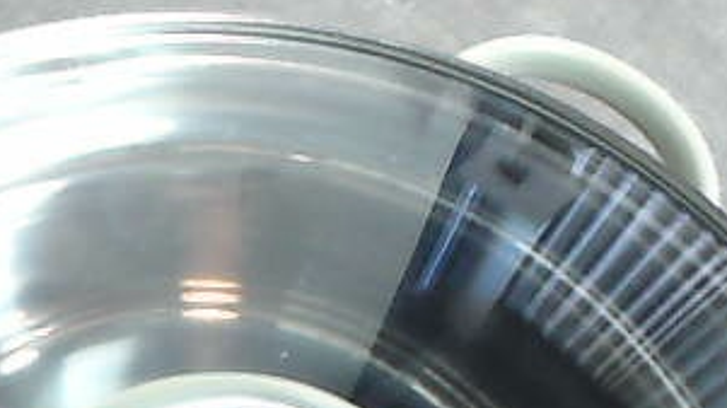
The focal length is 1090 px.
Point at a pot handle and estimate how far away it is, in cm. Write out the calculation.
Pixel: (609, 88)
Endpoints: (503, 37), (711, 155)
Apparent size = sqrt((711 - 503)^2 + (155 - 37)^2) = 239 px
Actual size: about 5.1 cm
Depth = focal length * actual size / apparent size = 1090 * 5.1 / 239 = 23.3 cm
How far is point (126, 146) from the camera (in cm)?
22.0
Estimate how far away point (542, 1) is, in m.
0.393
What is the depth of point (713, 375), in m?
0.210
